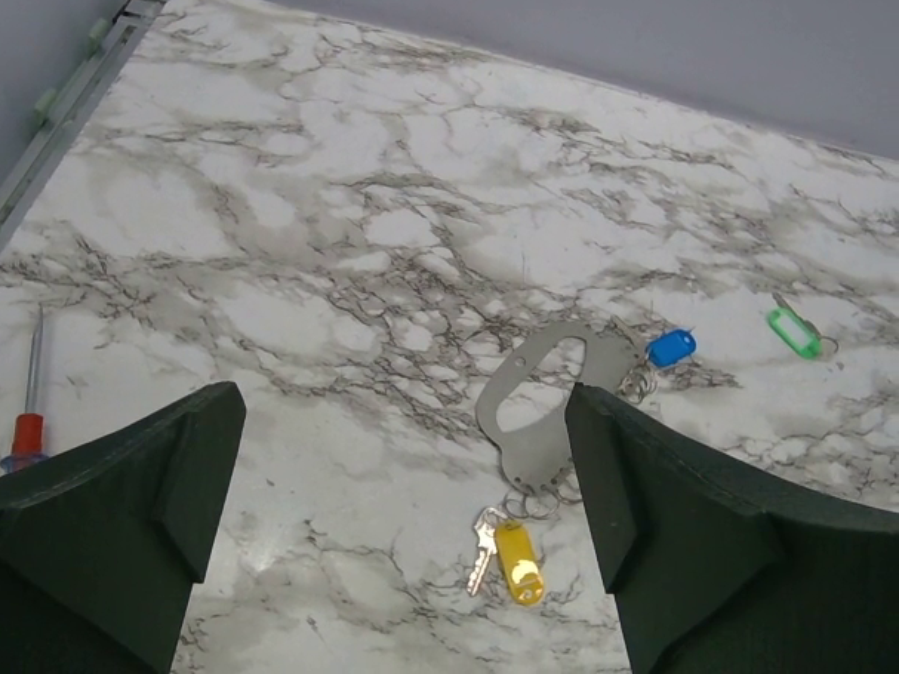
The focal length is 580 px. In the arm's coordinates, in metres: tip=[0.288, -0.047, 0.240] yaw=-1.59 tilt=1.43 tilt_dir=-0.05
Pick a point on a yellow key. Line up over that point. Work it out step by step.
Yellow key: pixel (516, 551)
Where the gripper would land: (346, 559)
Gap right in the picture: about 0.102 m
Gap up in the picture: about 0.006 m
Picture right, in the arm's axes = (cos(yaw), sin(yaw)) = (cos(-1.59), sin(-1.59)) = (-0.019, -1.000)
Picture up, in the arm's axes = (-sin(yaw), cos(yaw)) = (1.000, -0.019)
Move = gap right * picture right + gap up * picture up = 0.102 * (-0.019, -1.000) + 0.006 * (1.000, -0.019) = (0.004, -0.102) m
Target = tip + move = (0.288, -0.047) + (0.004, -0.102) = (0.292, -0.149) m
Distance to move = sqrt(0.004^2 + (-0.102)^2) = 0.102 m
Already lined up (within 0.02 m)? 0.102 >= 0.02, so no
